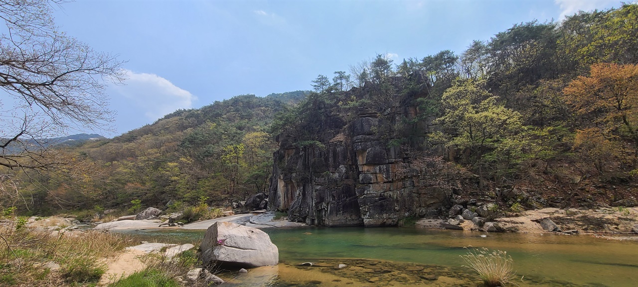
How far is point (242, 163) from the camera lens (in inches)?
1537

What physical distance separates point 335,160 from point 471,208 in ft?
39.7

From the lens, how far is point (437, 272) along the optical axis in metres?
7.57

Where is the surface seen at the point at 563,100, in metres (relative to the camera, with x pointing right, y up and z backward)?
(19.14, 3.33, -19.84)

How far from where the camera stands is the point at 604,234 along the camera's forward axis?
11.9 meters

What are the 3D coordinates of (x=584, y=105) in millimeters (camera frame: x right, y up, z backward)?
(18855, 2673, -18047)

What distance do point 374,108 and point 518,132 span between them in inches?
473

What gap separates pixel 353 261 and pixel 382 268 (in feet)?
4.66

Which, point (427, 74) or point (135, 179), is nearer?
point (427, 74)

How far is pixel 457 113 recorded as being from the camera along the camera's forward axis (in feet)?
66.2

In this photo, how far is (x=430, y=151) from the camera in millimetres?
21859

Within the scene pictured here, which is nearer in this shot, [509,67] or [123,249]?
[123,249]

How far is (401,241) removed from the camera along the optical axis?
531 inches

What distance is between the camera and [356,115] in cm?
2667

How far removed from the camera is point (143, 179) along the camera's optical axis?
41500 millimetres

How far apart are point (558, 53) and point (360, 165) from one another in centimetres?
2281

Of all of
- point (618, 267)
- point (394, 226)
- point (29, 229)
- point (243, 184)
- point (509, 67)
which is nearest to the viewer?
point (29, 229)

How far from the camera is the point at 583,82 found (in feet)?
54.5

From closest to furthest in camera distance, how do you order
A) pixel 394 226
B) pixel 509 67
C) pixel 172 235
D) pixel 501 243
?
pixel 501 243
pixel 172 235
pixel 394 226
pixel 509 67

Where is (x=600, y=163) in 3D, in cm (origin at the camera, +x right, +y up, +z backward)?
(1801, -129, -1623)

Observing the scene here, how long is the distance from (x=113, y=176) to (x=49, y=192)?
44.6 m

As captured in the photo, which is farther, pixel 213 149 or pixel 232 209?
pixel 213 149

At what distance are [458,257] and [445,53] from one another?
28379 mm
